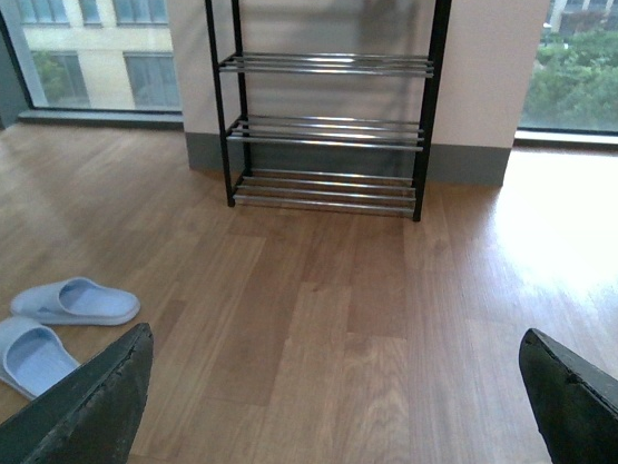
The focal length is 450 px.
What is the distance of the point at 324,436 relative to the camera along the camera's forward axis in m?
0.63

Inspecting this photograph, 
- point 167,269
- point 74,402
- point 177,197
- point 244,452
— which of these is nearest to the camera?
point 74,402

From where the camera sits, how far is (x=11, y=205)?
3.909ft

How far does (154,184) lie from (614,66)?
59.54 inches

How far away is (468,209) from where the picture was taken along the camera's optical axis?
1.20 metres

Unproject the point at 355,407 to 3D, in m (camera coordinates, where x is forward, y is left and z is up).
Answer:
(0.666, -0.071, -0.267)

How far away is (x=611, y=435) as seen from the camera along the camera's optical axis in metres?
0.07

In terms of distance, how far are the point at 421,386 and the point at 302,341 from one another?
21.4 centimetres

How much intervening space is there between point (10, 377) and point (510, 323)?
85.3 cm

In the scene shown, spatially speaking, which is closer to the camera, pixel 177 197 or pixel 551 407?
pixel 551 407

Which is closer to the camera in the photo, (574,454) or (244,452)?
(574,454)

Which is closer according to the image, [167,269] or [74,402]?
[74,402]

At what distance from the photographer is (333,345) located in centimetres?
77.2

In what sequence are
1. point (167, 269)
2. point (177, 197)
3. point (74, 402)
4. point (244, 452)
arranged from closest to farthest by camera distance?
point (74, 402) → point (244, 452) → point (167, 269) → point (177, 197)

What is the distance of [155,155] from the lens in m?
1.53

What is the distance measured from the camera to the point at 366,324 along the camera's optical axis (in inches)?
32.18

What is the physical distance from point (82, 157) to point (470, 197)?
126.0 centimetres

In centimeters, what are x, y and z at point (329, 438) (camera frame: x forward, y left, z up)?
(62.5, -2.8, -29.6)

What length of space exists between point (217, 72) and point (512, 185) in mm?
899

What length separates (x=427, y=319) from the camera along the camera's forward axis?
0.83 meters

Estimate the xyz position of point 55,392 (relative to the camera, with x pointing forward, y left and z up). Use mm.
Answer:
(73, 43, -27)

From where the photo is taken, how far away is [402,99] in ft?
3.93

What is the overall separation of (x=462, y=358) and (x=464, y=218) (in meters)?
0.50
